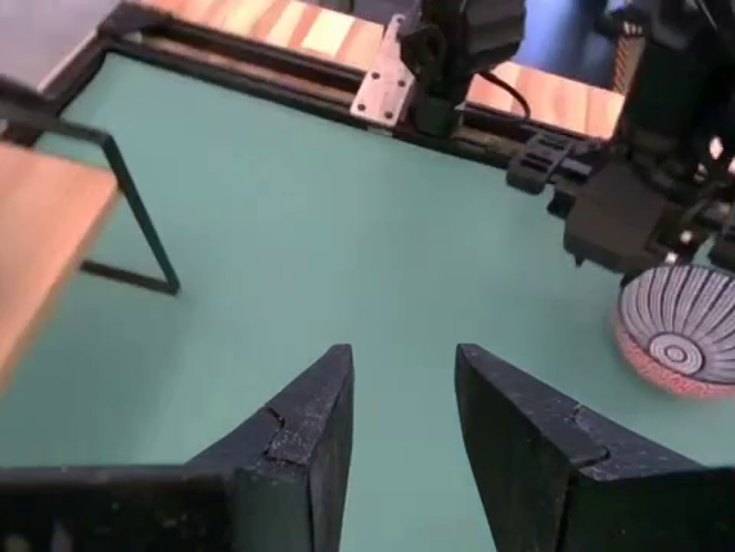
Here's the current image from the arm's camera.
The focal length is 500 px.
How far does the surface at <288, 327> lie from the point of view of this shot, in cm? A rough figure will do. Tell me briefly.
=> From the viewpoint of this photo, the surface at <288, 327> is 43 cm away.
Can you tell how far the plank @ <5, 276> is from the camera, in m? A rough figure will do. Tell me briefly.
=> The distance between the lens and the plank @ <5, 276> is 0.26 m.
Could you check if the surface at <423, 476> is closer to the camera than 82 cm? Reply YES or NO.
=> YES
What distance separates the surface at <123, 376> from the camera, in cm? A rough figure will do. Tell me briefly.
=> The distance between the lens and the surface at <123, 376> is 39 cm.
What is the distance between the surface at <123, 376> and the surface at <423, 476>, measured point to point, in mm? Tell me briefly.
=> Straight-line distance, the surface at <123, 376> to the surface at <423, 476>: 248 mm.
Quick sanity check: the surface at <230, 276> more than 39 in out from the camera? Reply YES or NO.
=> NO
